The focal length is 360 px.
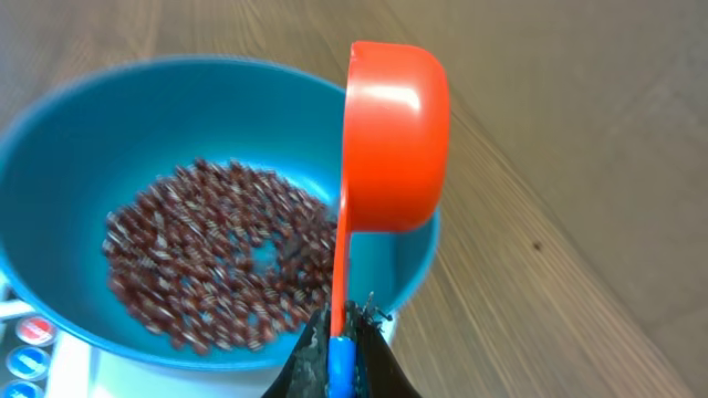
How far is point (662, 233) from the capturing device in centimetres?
27.9

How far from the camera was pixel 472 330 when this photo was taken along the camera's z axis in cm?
24.6

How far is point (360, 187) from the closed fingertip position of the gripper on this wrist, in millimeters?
38

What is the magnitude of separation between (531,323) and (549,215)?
5.63 inches

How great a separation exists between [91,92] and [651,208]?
38.2 centimetres

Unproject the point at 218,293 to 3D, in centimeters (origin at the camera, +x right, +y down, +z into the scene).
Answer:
(-6.1, 4.4, 16.5)

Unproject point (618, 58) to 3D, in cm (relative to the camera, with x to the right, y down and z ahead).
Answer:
(23.0, -12.0, 30.5)

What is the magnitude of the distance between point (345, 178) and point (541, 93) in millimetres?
362

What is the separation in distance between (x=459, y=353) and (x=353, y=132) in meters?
0.192

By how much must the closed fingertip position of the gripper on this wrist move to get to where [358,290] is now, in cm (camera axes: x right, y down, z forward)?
(0.4, 1.4, 9.3)

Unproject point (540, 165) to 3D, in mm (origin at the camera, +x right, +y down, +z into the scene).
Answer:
(202, -34, 381)

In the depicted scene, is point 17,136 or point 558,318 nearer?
point 17,136

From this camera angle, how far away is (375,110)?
95 millimetres

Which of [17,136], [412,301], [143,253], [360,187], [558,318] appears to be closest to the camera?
[360,187]

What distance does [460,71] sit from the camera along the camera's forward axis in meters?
0.500

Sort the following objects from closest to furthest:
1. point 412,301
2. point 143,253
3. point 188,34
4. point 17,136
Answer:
point 17,136 → point 143,253 → point 412,301 → point 188,34

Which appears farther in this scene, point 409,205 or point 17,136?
point 17,136

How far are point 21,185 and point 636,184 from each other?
0.391m

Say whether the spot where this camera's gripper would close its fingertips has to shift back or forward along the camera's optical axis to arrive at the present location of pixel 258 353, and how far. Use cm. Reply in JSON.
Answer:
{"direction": "forward", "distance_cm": 6.1}

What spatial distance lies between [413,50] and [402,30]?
0.581 metres

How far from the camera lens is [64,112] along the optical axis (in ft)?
0.484

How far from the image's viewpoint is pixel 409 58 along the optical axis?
4.06 inches

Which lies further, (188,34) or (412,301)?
(188,34)

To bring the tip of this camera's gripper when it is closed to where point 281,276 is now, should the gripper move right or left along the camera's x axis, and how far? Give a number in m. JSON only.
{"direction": "left", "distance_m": 0.035}

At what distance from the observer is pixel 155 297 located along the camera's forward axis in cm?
15.6

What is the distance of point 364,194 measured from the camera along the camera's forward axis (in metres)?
0.100

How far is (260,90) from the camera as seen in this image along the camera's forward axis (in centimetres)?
21.3
